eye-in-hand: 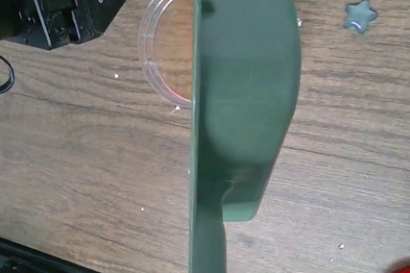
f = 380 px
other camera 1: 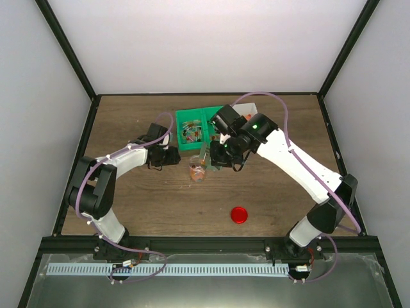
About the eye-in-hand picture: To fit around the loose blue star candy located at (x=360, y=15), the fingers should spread two centimetres.
